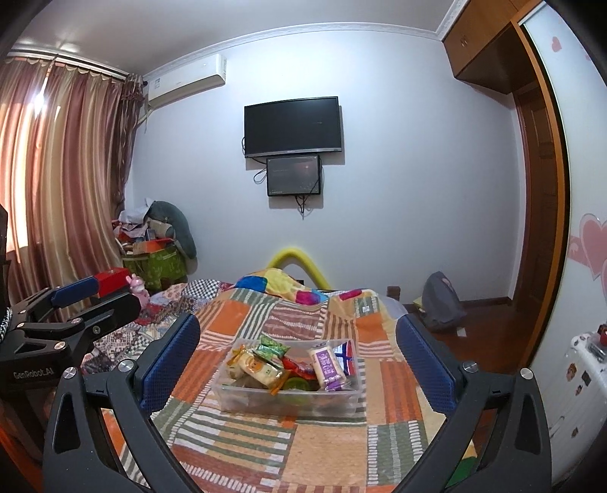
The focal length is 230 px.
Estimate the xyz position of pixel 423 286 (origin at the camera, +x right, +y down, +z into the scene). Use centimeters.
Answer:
(102.5, 27.8, 169.1)

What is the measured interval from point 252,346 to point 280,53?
210.9 centimetres

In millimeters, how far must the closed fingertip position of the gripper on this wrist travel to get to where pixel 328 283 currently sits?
1721

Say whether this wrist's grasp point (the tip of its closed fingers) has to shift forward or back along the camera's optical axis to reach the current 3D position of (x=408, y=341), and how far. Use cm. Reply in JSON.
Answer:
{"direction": "back", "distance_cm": 2.5}

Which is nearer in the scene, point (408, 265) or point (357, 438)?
point (357, 438)

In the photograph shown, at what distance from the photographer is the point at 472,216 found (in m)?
1.483

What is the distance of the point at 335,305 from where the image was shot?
876 mm

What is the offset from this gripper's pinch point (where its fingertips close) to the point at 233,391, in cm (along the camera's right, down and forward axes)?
(-10.6, 19.9, 20.4)

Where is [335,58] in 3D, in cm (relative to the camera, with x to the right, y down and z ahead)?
(31.2, -155.3, 138.5)

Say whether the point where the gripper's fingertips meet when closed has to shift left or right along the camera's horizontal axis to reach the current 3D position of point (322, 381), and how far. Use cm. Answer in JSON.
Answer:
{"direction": "right", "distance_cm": 4.1}

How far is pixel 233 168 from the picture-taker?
1737 millimetres

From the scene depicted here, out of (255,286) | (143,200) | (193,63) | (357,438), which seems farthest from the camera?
(143,200)

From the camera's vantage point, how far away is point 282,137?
1554mm

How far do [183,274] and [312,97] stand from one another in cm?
178.8

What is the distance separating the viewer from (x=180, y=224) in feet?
5.911

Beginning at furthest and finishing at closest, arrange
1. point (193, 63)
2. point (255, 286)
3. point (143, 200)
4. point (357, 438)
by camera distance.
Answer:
point (143, 200)
point (193, 63)
point (255, 286)
point (357, 438)

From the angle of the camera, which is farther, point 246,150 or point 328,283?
point 328,283

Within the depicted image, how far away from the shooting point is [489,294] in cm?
158.7

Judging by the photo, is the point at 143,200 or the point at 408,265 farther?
the point at 143,200

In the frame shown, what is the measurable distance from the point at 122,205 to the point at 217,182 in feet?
3.529

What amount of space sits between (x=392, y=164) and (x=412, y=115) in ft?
1.475

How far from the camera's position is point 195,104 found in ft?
5.450

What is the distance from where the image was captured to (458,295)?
165.2 centimetres

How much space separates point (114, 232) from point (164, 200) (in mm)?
575

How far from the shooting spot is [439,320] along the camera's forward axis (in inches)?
53.49

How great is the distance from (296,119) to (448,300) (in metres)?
1.707

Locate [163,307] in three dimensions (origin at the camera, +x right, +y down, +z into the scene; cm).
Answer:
(-71.7, 30.1, 109.0)
